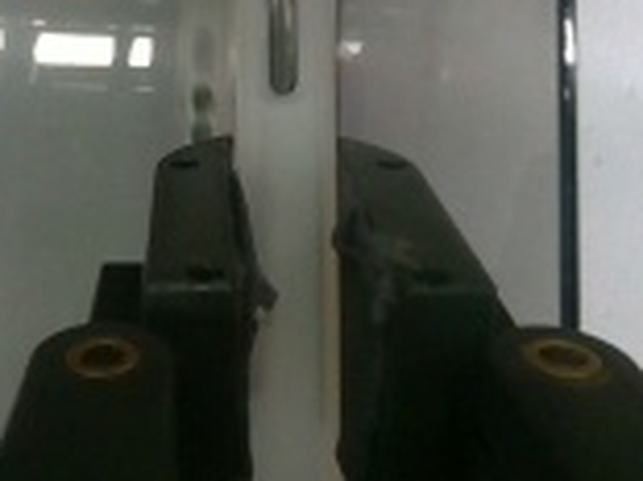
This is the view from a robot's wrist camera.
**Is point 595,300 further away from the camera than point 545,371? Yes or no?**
Yes.

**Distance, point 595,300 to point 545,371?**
Approx. 11.4 centimeters.

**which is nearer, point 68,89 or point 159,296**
Point 159,296.

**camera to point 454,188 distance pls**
Approx. 18.1 centimeters.

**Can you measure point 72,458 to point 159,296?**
Approx. 1.9 centimeters.

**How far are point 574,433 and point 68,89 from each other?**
Approx. 12.7 centimeters.

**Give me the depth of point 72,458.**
Approx. 6.1 centimeters.

